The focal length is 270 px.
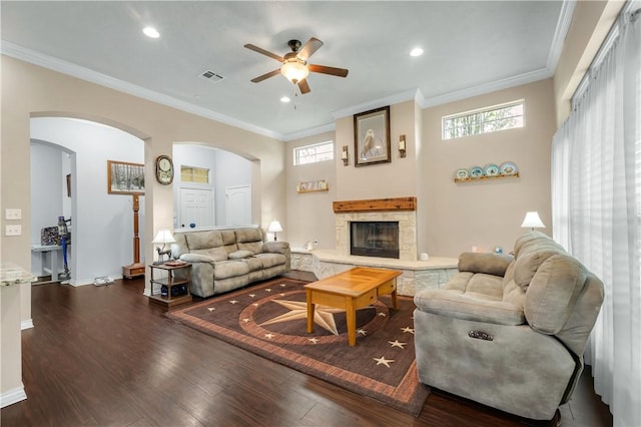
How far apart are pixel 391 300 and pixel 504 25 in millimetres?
3647

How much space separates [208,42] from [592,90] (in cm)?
381

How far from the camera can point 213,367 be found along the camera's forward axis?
2297mm

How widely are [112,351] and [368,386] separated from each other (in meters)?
2.40

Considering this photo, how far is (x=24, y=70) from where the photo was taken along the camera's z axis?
129 inches

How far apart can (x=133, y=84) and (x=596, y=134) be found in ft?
18.4

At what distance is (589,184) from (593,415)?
1687 mm

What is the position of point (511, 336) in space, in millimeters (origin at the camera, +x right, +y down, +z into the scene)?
(1147, 737, 1619)

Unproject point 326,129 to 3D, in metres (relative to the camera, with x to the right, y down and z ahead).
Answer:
(0.13, -1.95, 6.30)

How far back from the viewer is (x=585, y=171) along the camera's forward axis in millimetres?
2338

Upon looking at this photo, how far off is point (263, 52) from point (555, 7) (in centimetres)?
298

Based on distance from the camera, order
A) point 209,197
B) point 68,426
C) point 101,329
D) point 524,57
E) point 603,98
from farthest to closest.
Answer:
1. point 209,197
2. point 524,57
3. point 101,329
4. point 603,98
5. point 68,426

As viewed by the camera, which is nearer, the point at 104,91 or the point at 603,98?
the point at 603,98

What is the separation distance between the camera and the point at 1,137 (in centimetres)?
308

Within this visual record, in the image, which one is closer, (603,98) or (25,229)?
(603,98)

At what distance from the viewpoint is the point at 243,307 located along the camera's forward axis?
12.3ft

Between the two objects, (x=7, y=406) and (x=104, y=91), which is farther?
(x=104, y=91)

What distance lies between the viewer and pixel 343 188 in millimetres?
5559

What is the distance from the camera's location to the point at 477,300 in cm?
181

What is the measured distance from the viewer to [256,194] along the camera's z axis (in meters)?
6.42

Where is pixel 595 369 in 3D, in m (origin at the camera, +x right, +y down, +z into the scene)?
(2.02, 1.15, 1.98)

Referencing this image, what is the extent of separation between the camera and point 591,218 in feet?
7.23

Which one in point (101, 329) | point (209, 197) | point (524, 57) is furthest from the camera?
point (209, 197)
